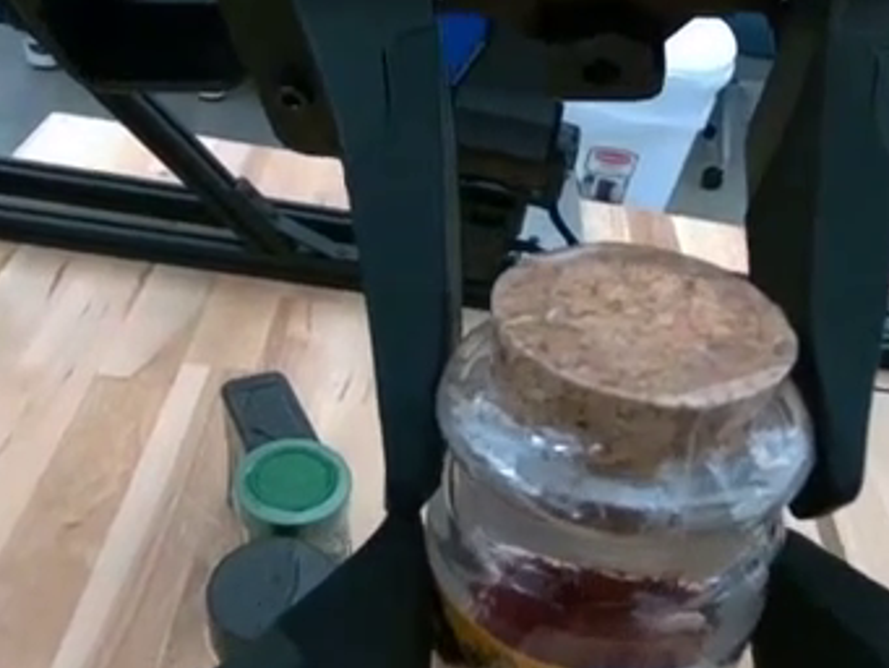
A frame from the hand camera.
### To centre the cork lid in view, should the wrist camera pan right or left?
Options: left | right
right

### If the jar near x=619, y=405 were knocked straight sideways toward the farther of the photo's left and right edges, which edge would it head for, left or right?
Options: left | right
left

